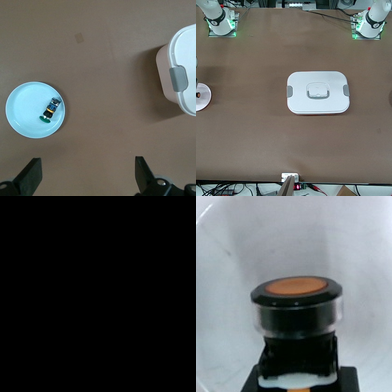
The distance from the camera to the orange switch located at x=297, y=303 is 13cm.
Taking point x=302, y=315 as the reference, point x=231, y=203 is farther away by 5cm.
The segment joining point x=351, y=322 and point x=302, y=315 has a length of 7cm.
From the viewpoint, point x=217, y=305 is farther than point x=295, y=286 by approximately 5cm.
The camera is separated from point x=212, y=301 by 20cm.
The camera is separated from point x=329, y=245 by 18cm.
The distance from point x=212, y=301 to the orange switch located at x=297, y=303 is 8cm.
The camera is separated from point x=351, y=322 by 19cm.
